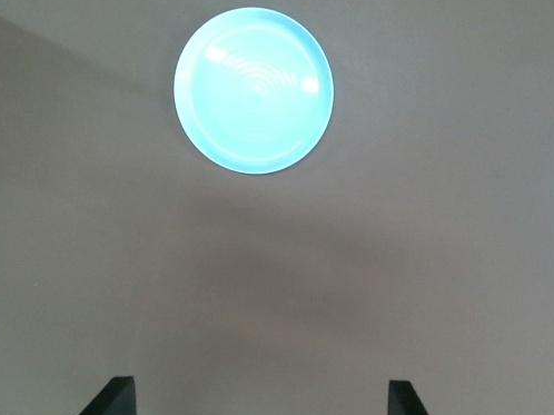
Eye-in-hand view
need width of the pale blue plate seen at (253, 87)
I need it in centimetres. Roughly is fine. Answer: 19 centimetres.
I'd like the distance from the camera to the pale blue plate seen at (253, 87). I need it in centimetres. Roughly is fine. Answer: 51 centimetres.
